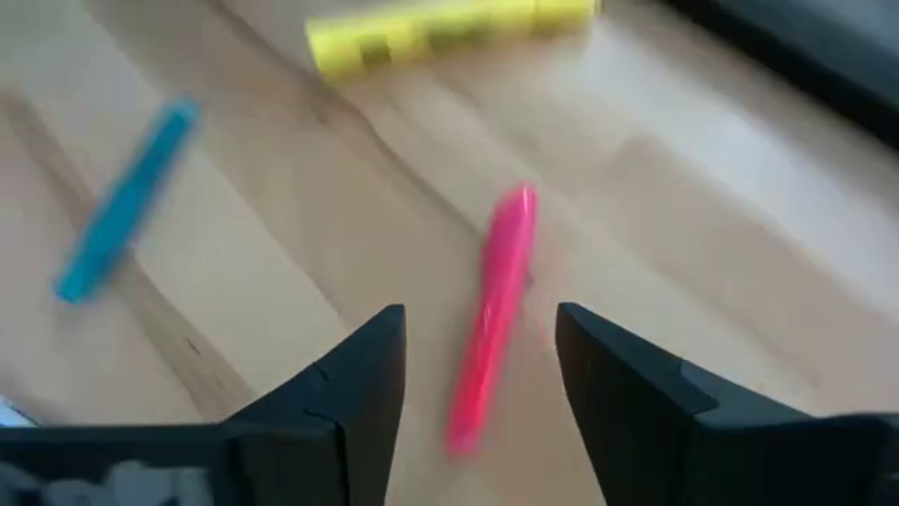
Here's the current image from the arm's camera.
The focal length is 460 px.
Prompt: At what distance from the camera does the pink marker at x=513, y=224 appear? A rough figure will do.
Response: approx. 0.16 m

Prompt: how long is the teal marker at x=117, y=218
A rough figure will do.
Response: approx. 0.09 m

